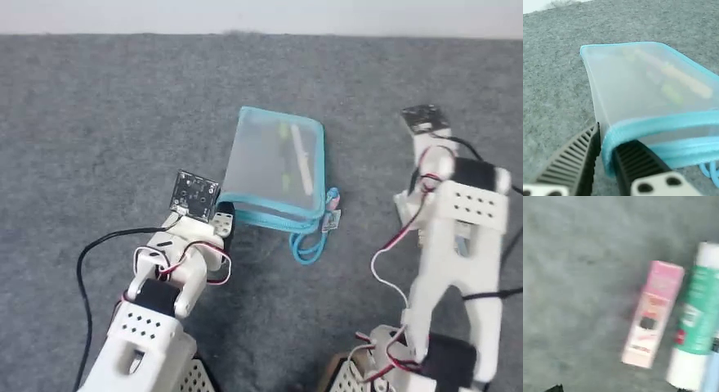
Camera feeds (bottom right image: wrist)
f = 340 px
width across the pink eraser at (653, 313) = 0.019m
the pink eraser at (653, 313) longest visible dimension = 0.059m
